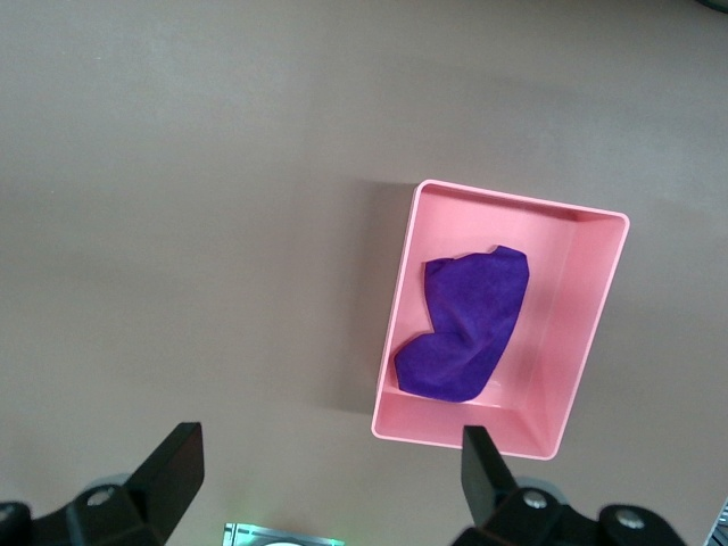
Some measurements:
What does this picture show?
A cloth lies in a rectangular plastic bin on a plain grey surface, with dark gripper fingers at the bottom of the view.
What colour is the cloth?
The cloth is a deep bluish purple.
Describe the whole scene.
A shallow rectangular bin sits on a smooth grey surface, with a crumpled cloth inside it. Two black gripper fingers reach in from the bottom edge, and a shiny greenish object is partly visible between them. The rest of the surface is mostly bare.
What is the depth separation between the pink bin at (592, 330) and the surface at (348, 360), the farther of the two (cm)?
Roughly 11.6 centimeters
